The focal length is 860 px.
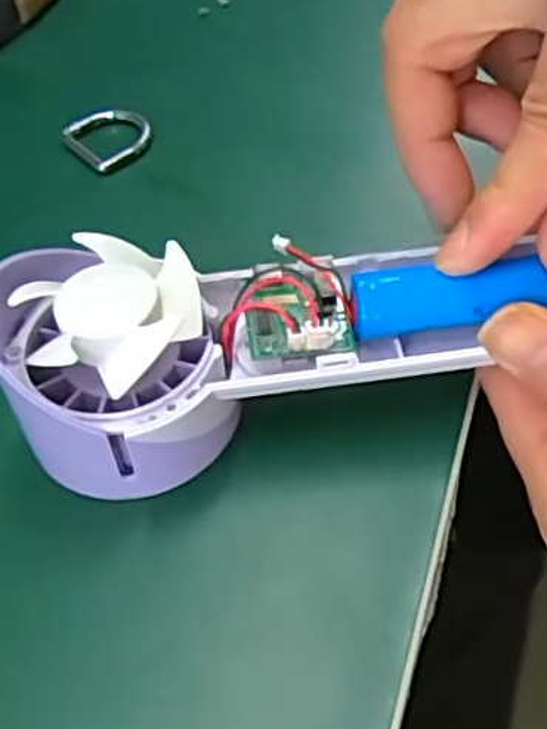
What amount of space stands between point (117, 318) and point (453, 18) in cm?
11.9

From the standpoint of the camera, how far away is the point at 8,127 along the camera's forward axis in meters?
0.354

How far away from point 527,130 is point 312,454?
10.5 centimetres

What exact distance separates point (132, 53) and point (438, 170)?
0.201 meters

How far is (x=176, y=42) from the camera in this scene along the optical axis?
386 millimetres

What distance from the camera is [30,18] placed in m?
0.398

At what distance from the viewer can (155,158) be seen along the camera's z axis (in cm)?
33.2

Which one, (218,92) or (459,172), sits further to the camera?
(218,92)

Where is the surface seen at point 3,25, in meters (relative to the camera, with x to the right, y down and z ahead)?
(-0.128, -0.160, 0.392)

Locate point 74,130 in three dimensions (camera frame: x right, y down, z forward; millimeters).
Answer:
(-80, -94, 338)

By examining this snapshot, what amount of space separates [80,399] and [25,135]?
0.170 m

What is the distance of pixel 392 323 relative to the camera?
0.752 feet

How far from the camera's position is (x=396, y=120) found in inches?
9.35

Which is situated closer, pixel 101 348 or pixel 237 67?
pixel 101 348

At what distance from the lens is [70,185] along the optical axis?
334mm

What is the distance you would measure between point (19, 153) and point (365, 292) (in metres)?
0.186

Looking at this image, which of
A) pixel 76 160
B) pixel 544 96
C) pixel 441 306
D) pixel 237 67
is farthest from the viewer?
pixel 237 67

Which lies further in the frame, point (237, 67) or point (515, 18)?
point (237, 67)

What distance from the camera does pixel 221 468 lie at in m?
0.242

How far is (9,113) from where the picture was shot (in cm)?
35.9

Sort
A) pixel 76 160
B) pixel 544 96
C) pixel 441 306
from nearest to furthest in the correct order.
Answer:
1. pixel 544 96
2. pixel 441 306
3. pixel 76 160

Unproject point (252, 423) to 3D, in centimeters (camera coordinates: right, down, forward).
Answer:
(-0.6, 1.6, 24.2)

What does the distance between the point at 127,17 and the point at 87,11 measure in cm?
2.4
